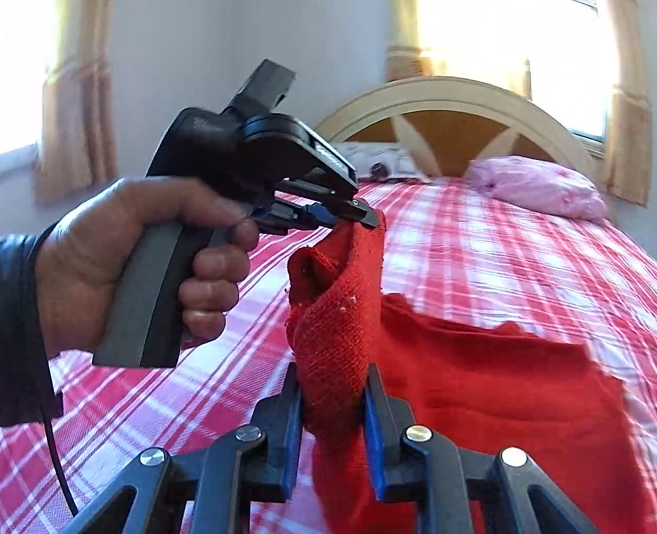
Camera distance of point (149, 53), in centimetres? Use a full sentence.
In this image, the depth of point (149, 53) is roughly 124.3 centimetres.

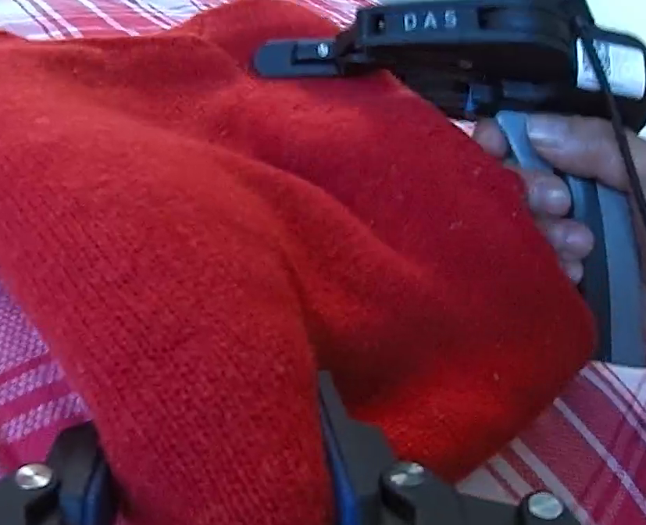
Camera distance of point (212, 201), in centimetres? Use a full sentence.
In this image, the depth of point (212, 201) is roughly 11.1 centimetres.

